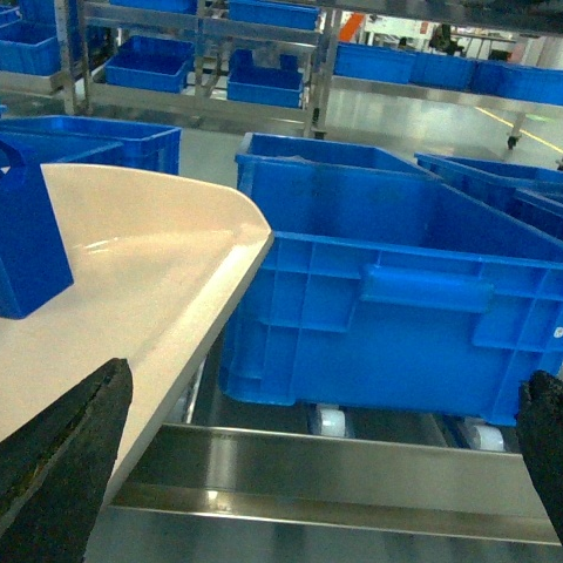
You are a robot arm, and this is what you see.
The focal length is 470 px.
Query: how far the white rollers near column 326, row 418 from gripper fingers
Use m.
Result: 0.347 meters.
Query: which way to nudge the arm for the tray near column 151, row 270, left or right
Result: Left.
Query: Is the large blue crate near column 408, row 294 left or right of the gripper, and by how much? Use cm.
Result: Right 10.1 centimeters.
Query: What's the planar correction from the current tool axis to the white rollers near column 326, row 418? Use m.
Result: Right 0.044 meters, down 0.248 meters.
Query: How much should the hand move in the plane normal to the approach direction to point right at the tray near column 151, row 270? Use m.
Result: Left 0.083 meters, down 0.068 meters.
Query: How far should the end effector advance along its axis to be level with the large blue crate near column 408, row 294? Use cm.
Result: 24.6 centimeters.
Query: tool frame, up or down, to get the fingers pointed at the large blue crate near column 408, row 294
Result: Down.
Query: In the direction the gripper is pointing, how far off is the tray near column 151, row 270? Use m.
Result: 0.186 meters.
